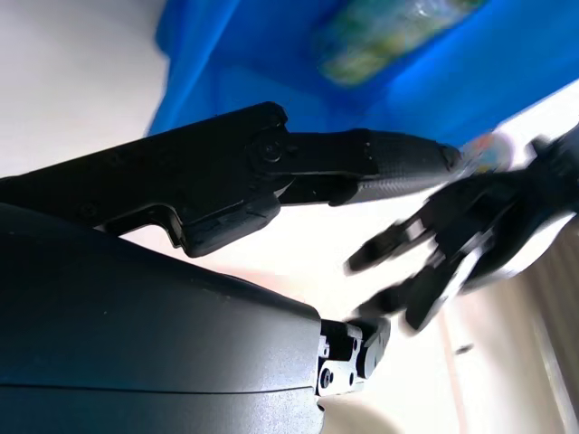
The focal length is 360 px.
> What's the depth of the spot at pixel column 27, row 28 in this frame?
around 19.3 centimetres
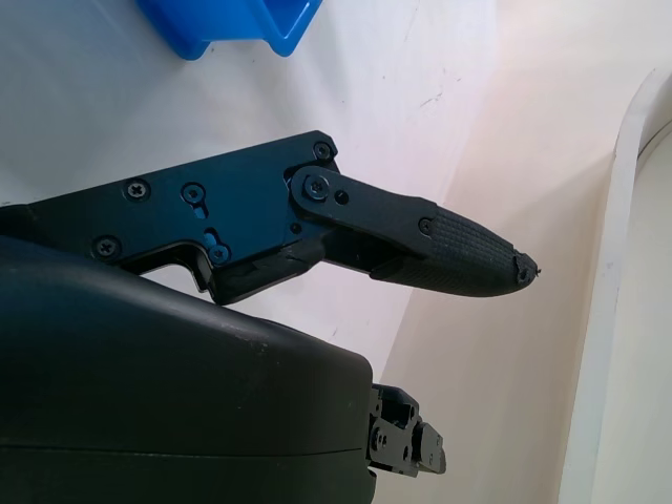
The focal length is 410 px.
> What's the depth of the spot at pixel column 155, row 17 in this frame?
around 21.4 centimetres
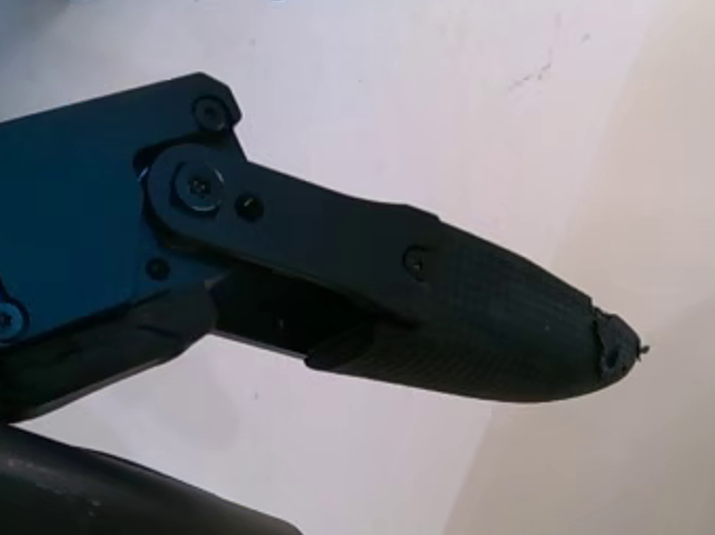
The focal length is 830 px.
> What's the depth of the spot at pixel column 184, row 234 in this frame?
around 8.1 centimetres
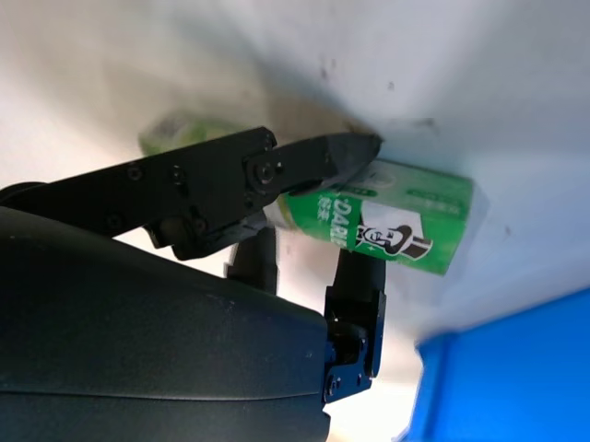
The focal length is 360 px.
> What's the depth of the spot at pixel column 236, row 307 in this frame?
around 7.1 centimetres
